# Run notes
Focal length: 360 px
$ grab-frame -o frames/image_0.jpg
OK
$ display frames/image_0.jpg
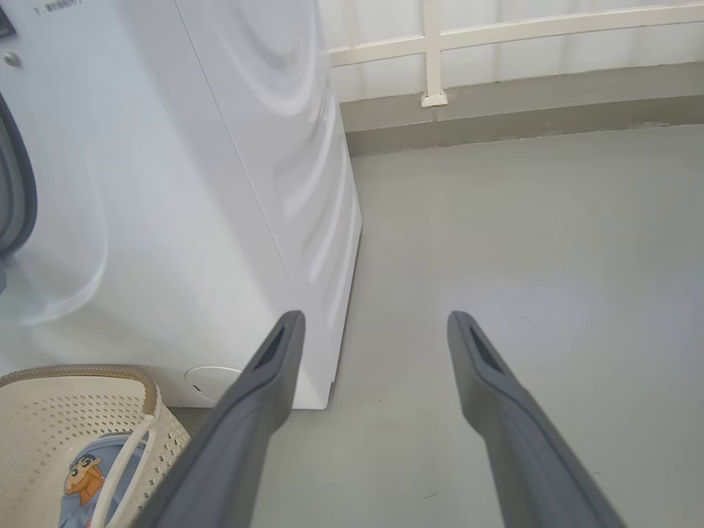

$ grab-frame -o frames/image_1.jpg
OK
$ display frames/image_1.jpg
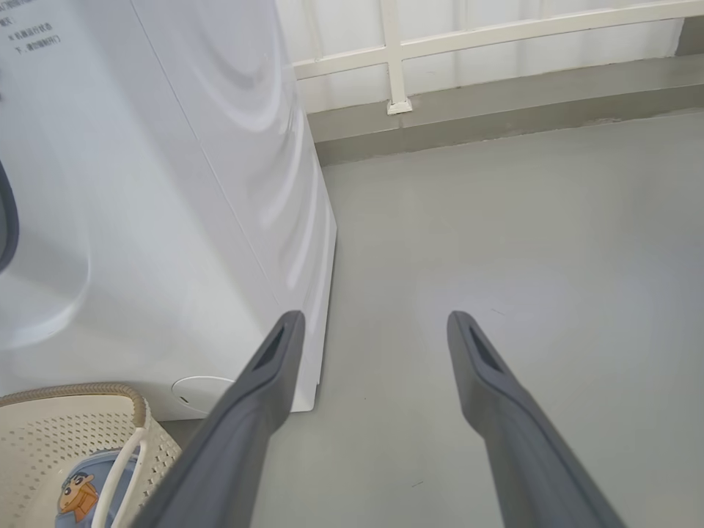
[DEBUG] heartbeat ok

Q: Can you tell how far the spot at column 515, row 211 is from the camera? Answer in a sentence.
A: The range from the camera to the spot at column 515, row 211 is 69.5 cm.
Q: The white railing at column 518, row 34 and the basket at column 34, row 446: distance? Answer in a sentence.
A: The Euclidean distance from the white railing at column 518, row 34 to the basket at column 34, row 446 measures 121.7 cm.
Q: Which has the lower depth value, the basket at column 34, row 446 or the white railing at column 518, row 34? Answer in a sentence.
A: Of the basket at column 34, row 446 and the white railing at column 518, row 34, the camera is closer to the basket.
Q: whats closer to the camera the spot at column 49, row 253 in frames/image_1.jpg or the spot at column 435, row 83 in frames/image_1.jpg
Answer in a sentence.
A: Of the spot at column 49, row 253 in frames/image_1.jpg and the spot at column 435, row 83 in frames/image_1.jpg, the one in front from the camera's view is the spot at column 49, row 253 in frames/image_1.jpg.
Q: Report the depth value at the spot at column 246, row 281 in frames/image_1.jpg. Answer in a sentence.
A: From the look of it, the spot at column 246, row 281 in frames/image_1.jpg is 32.3 cm from the camera.
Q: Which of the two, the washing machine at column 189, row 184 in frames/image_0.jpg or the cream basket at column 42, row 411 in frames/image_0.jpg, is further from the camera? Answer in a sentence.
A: As for the washing machine at column 189, row 184 in frames/image_0.jpg and the cream basket at column 42, row 411 in frames/image_0.jpg, the farther away is the cream basket.
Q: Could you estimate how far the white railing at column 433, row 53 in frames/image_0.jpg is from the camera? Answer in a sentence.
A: The estimated depth of the white railing at column 433, row 53 in frames/image_0.jpg from the camera is 85.9 cm.
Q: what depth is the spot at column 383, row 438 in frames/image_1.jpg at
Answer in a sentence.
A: The depth of the spot at column 383, row 438 in frames/image_1.jpg is 43.3 cm.
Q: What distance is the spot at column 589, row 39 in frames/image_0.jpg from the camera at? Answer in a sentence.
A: The camera is separated from the spot at column 589, row 39 in frames/image_0.jpg by 91.9 cm.
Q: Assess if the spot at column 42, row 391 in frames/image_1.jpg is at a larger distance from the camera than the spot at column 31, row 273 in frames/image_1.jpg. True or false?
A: true
